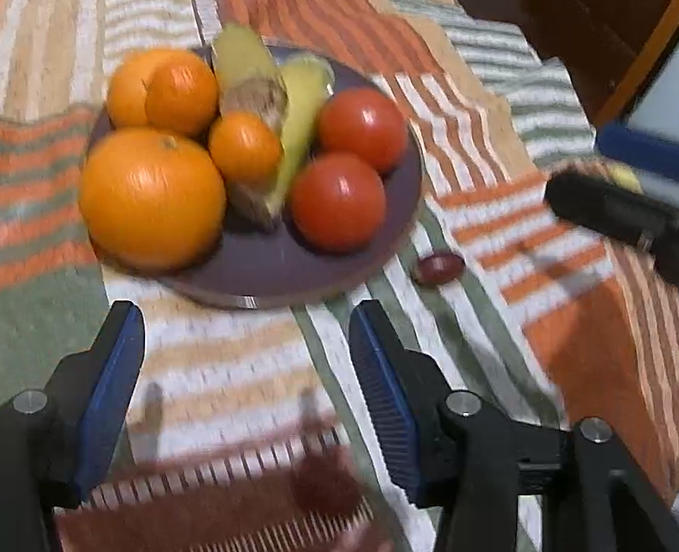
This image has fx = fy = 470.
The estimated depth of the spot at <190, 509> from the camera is 6.4 in.
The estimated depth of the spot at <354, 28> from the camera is 13.8 in.
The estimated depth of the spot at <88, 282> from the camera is 7.8 in.
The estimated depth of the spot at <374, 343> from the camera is 4.2 in.
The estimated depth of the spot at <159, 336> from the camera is 7.7 in.
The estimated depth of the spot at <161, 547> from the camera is 6.0 in.
